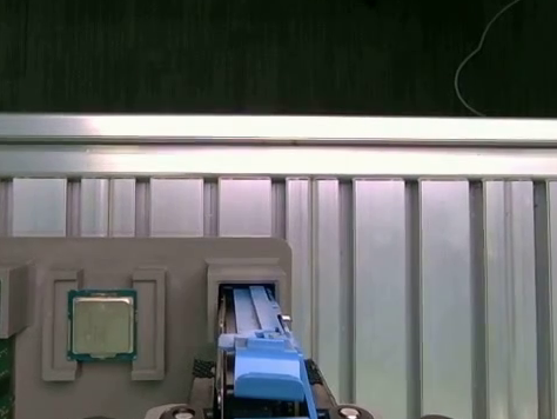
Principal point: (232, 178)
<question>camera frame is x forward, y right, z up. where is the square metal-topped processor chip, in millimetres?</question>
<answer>(244, -69, -77)</answer>
